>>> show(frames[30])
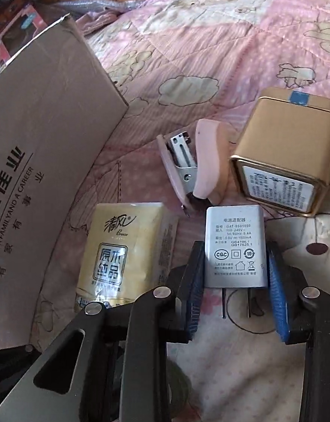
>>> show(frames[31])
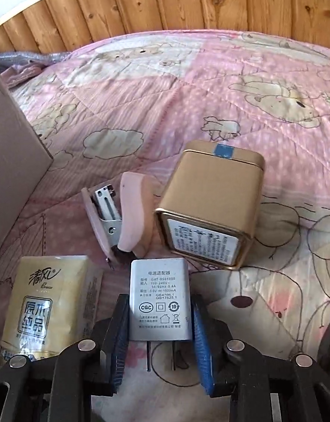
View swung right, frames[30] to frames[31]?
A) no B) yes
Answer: B)
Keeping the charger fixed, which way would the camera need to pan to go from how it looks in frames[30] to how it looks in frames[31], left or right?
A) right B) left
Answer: A)
